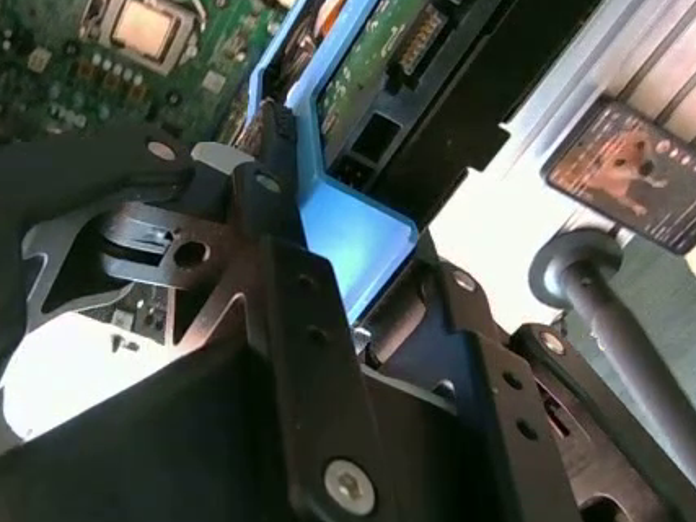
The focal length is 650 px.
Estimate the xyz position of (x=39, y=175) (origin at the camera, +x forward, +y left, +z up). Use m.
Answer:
(0.085, 0.043, 0.012)

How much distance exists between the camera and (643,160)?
515 millimetres

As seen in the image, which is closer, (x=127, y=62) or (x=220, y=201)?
(x=220, y=201)

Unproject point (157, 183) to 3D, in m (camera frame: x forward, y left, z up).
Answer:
(0.099, 0.030, 0.012)

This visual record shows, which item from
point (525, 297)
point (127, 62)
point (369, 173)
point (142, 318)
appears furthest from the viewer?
point (525, 297)

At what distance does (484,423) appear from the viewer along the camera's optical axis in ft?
0.291

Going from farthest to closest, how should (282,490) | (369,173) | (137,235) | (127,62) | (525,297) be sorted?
(525,297) → (127,62) → (369,173) → (137,235) → (282,490)

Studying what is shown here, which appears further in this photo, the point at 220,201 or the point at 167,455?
the point at 220,201

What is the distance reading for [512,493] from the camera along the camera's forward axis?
78mm

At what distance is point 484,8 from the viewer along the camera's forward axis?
0.363 feet

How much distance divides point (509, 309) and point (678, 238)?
14.9 cm

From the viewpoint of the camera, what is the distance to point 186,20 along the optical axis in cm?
40.2

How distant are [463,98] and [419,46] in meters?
0.012

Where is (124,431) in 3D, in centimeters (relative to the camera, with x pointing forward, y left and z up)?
(6.5, 2.3, -1.7)

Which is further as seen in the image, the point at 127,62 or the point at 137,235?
the point at 127,62

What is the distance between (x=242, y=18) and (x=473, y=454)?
0.381 meters

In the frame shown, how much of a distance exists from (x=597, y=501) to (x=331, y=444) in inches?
2.29

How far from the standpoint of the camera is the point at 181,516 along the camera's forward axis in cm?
6.1

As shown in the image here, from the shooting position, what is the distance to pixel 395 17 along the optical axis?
0.127 metres

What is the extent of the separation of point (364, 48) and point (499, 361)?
0.074 metres

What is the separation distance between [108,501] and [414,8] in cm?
9.8

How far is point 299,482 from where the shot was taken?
6.3 cm

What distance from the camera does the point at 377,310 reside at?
13.6 centimetres
